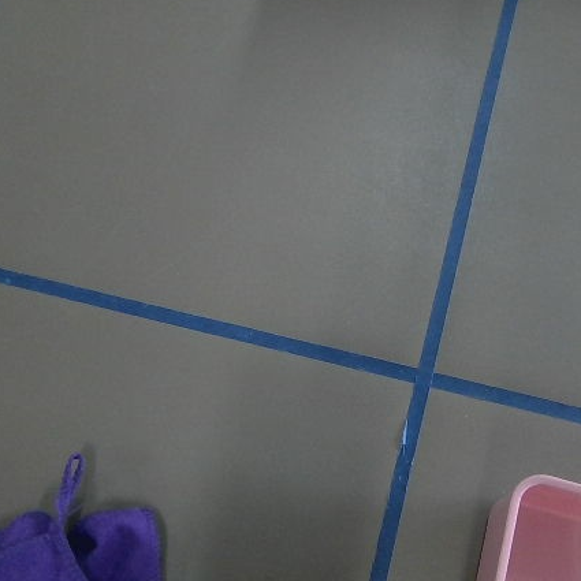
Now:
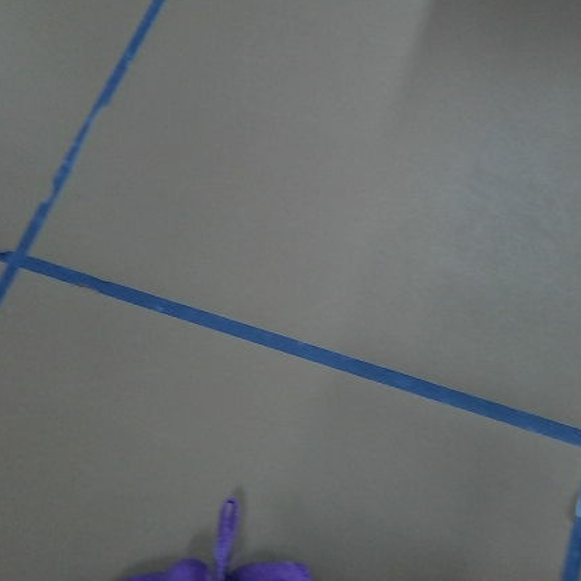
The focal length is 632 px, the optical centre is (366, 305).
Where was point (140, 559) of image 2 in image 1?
out of view
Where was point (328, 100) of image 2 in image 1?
[170, 70]
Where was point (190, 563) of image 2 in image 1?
[34, 515]
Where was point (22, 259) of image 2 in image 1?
out of view
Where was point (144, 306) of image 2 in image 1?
out of view
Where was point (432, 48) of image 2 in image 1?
[270, 16]
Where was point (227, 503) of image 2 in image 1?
[73, 459]
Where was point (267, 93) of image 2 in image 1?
[110, 66]
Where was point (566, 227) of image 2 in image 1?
[395, 181]
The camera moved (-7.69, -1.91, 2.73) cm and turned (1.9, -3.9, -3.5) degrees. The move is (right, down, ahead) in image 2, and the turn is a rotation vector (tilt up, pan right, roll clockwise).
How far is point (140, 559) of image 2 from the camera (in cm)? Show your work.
In image 1: out of view, so can't triangulate
Estimated depth ≈ 36.8 cm
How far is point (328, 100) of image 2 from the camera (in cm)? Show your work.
In image 1: (170, 70)
Lens distortion: small
Corrected for the turn = (170, 70) rotated by (-1.9, 3.9, 3.5) degrees = (232, 88)
Disparity in x = 232 - 328 = -96 px
Pixels from centre = 232 - 366 = -134 px
Depth = (focal length * move right - pixels from centre * move ahead) / disparity = (632 * (-7.69) - (-134) * 2.73) / (-96) = (-4860.08 - (-365.82)) / (-96) = -4494.26 / (-96) = 46.8 cm
